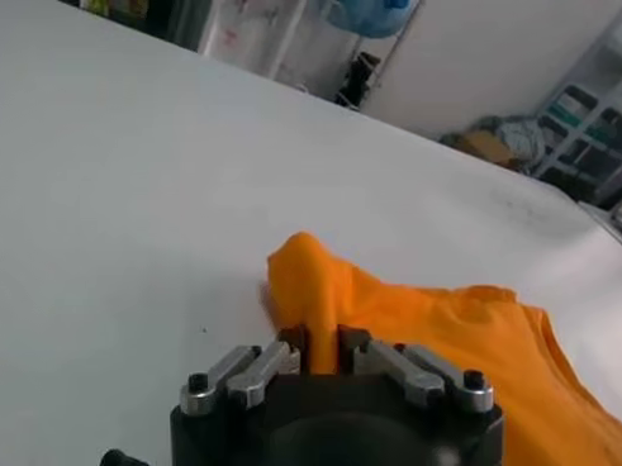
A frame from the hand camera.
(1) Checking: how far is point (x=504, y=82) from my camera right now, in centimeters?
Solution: Roughly 230.4 centimeters.
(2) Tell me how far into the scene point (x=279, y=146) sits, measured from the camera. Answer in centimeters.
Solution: Its depth is about 43.3 centimeters.
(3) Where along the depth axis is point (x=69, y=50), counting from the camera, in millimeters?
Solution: Its depth is about 377 millimeters.
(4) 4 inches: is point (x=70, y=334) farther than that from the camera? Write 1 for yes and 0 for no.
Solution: 1
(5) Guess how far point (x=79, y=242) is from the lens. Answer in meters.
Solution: It's about 0.227 meters away.
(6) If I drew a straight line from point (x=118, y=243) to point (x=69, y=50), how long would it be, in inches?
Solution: ~9.8 inches
